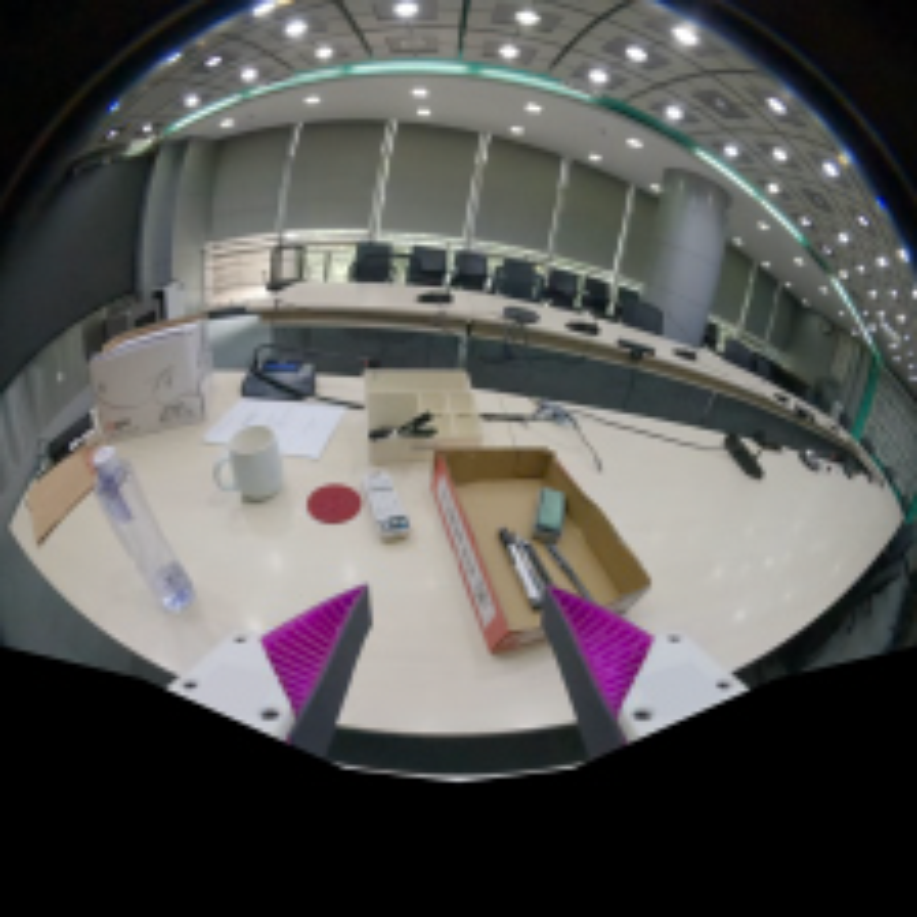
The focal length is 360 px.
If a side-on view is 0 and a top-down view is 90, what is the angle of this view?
35 deg
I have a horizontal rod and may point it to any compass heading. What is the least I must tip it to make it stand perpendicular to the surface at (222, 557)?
90 deg
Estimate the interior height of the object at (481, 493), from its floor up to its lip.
64 mm
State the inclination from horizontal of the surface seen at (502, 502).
0 deg
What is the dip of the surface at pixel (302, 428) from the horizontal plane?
1 deg
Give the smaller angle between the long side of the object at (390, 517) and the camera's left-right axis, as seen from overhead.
65 deg
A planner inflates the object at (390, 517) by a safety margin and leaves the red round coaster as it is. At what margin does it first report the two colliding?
10 mm
